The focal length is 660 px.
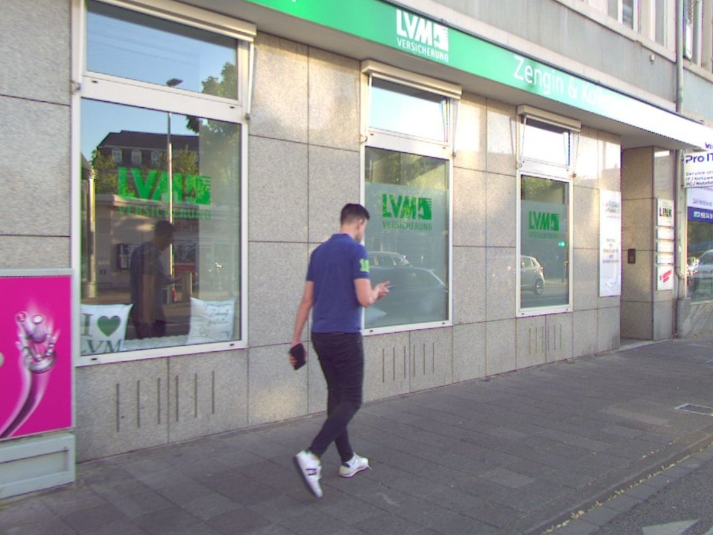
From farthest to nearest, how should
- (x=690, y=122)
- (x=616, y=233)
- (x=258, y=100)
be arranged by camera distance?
(x=690, y=122) > (x=616, y=233) > (x=258, y=100)

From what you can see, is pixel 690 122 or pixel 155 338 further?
pixel 690 122

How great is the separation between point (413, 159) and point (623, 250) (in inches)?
227

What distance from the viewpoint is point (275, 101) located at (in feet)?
18.6

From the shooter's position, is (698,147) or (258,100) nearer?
(258,100)

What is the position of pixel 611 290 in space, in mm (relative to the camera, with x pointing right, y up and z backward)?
(3863, -336, -10134)

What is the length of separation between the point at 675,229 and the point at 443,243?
6307 millimetres

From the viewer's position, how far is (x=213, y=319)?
529 centimetres

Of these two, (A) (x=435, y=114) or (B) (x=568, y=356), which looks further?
(B) (x=568, y=356)

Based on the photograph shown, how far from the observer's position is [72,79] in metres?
4.42

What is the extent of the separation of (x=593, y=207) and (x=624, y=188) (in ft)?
8.09

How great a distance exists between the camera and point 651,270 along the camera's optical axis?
11476mm

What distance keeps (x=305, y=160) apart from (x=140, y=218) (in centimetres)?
819

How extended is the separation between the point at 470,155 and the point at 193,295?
3818mm

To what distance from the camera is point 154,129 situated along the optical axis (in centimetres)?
954

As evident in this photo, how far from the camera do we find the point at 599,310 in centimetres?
992

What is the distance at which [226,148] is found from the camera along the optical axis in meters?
5.70

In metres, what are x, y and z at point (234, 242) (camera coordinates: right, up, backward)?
(-1.06, 0.21, -5.64)

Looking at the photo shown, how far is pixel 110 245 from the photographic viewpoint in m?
17.6

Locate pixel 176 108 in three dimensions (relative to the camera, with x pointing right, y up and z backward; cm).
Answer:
(-139, 117, -498)

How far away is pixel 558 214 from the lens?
356 inches

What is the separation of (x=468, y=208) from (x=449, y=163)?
1.93 ft

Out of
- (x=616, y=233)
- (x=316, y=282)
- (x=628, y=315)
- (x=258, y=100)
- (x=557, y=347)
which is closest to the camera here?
(x=316, y=282)
